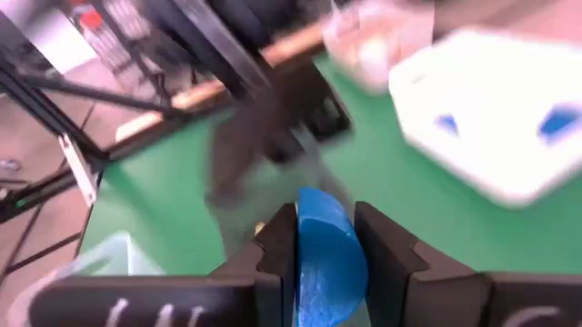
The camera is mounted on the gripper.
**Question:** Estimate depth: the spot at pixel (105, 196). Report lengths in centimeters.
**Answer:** roughly 55.7 cm

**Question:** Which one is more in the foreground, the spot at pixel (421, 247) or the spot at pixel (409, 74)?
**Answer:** the spot at pixel (421, 247)

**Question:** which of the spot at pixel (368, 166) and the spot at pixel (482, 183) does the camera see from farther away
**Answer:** the spot at pixel (368, 166)

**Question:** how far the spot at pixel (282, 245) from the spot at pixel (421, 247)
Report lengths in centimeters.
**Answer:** roughly 3.3 cm

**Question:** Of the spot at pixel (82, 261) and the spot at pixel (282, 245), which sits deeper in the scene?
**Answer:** the spot at pixel (82, 261)

